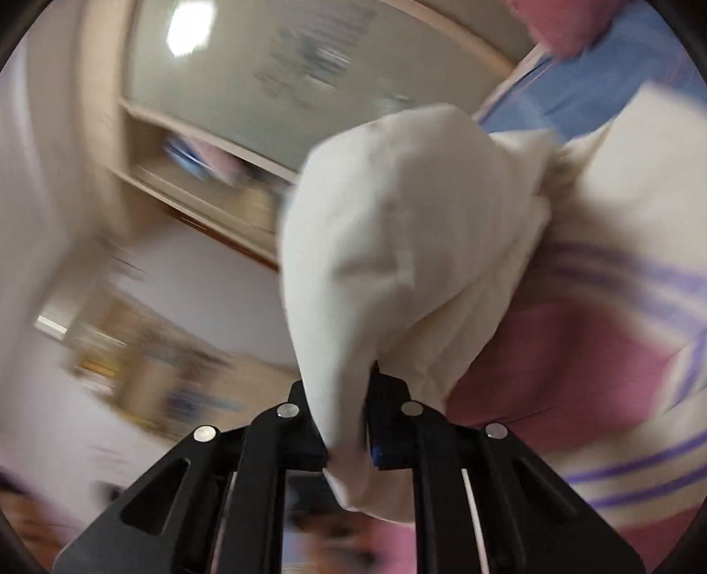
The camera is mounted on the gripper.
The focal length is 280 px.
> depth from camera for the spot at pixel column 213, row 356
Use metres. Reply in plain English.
It's 1.80 m away.
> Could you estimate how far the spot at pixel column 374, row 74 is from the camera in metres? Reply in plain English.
Roughly 0.66 m from the viewpoint.
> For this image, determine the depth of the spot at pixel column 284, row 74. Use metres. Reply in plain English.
0.70 m or so.
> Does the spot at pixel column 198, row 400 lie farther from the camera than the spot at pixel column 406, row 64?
yes
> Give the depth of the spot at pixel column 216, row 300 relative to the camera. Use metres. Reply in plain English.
Its depth is about 2.01 m.
